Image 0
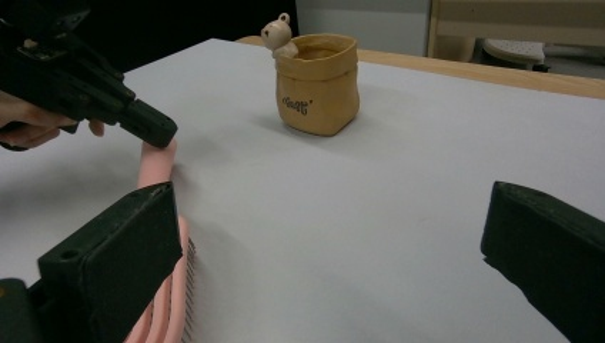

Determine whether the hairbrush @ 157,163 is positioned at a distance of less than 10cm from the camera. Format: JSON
{"answer": false}
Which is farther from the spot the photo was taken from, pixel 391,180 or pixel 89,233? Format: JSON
{"answer": "pixel 391,180"}
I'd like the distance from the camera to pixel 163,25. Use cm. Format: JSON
{"answer_cm": 131.8}
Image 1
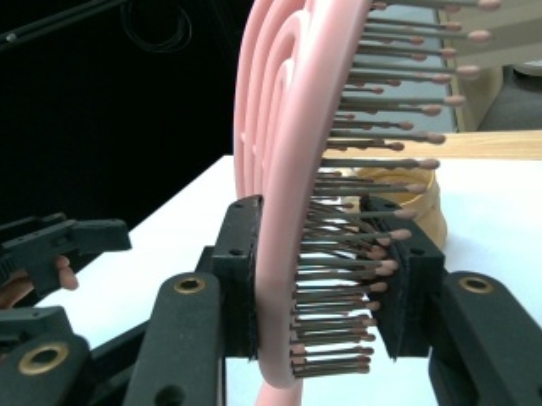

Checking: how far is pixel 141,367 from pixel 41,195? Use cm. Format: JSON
{"answer_cm": 132.0}
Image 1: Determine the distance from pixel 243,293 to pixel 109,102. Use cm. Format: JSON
{"answer_cm": 141.0}
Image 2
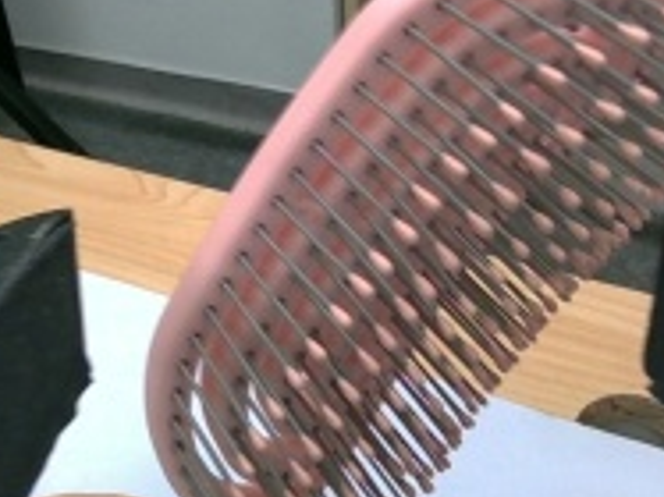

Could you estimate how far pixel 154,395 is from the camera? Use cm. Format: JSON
{"answer_cm": 9.7}
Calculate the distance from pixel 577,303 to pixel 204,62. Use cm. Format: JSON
{"answer_cm": 130.8}
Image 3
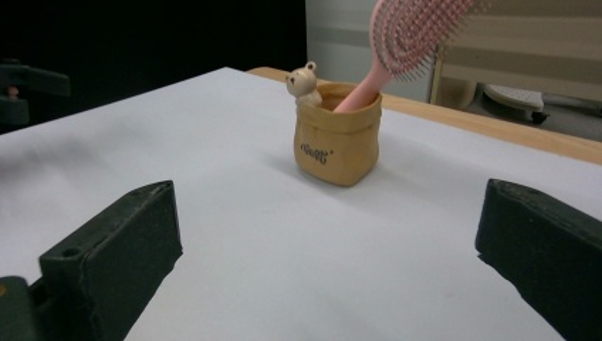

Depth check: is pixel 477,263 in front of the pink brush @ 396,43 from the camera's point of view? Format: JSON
{"answer": true}
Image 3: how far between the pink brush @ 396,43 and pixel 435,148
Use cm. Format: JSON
{"answer_cm": 13.9}
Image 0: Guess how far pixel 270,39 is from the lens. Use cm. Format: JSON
{"answer_cm": 27.3}
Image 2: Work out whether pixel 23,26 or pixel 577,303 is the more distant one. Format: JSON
{"answer": "pixel 23,26"}
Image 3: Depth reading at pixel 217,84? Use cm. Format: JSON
{"answer_cm": 58.9}
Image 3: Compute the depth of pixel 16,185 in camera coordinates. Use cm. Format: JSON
{"answer_cm": 34.3}
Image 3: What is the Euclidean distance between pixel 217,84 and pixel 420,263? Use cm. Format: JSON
{"answer_cm": 50.0}
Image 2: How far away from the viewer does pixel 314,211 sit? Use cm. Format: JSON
{"answer_cm": 9.0}
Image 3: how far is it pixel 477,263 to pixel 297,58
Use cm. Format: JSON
{"answer_cm": 164.9}
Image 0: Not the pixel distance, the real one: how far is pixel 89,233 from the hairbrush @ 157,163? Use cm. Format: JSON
{"answer_cm": 21.2}
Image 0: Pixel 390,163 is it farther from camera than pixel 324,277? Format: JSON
{"answer": true}
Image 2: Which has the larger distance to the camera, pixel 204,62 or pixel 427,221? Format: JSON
{"answer": "pixel 204,62"}
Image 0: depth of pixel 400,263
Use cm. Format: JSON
{"answer_cm": 18.5}
